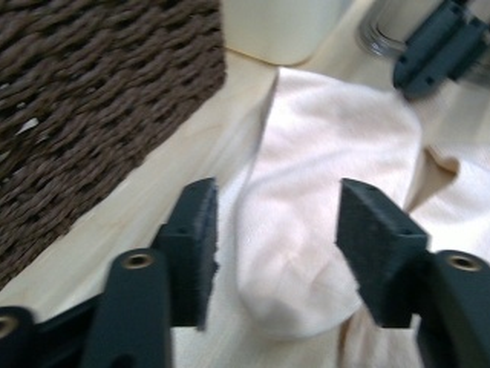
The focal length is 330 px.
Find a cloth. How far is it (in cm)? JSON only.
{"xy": [343, 134], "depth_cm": 18.6}
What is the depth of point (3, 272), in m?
0.149
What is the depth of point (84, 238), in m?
0.167
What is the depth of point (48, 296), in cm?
15.2
